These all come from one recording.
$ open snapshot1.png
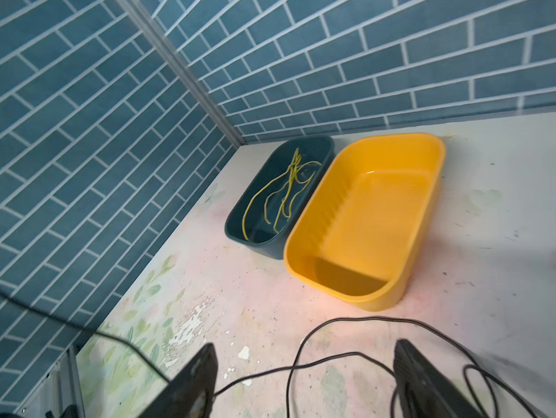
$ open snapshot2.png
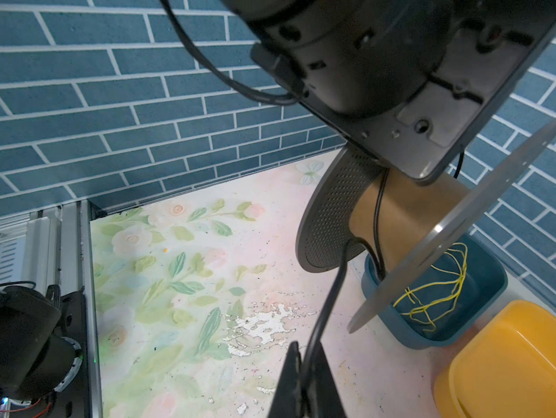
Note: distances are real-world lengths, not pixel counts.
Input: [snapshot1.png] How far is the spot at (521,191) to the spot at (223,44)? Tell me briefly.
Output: Roughly 65.9 centimeters in a straight line.
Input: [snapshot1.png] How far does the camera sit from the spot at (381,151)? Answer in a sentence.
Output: It's roughly 36.8 centimeters from the lens.
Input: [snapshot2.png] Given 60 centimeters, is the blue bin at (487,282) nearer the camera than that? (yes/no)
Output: Yes.
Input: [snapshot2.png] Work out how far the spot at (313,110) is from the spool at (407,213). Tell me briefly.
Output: About 9.6 centimeters apart.
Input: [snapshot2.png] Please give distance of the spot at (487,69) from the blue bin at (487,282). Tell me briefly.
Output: Approximately 47.9 centimeters.
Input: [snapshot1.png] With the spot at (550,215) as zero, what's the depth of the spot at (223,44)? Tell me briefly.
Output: Around 38.6 centimeters, I think.
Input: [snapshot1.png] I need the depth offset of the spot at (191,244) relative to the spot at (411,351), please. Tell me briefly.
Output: 55.6 centimeters.
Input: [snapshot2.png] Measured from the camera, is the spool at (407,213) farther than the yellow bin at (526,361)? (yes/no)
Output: No.
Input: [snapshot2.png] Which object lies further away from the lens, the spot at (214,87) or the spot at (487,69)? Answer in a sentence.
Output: The spot at (214,87) is further away.
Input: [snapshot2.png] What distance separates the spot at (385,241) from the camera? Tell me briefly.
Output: Somewhere near 17.2 centimeters.
